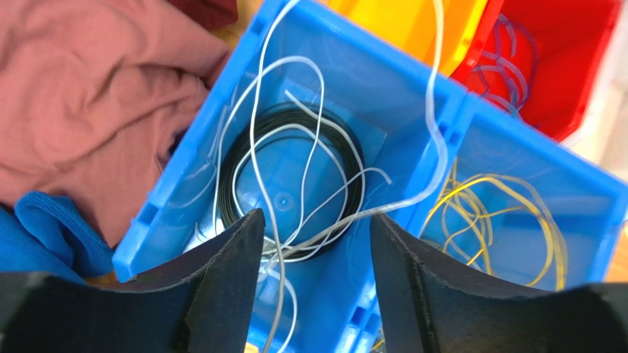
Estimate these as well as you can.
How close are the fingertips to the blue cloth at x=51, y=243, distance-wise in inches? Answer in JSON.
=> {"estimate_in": 8.1}
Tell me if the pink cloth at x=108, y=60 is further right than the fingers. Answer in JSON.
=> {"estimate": false}
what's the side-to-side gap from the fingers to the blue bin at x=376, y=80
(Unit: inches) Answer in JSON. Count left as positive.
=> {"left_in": -1.7}
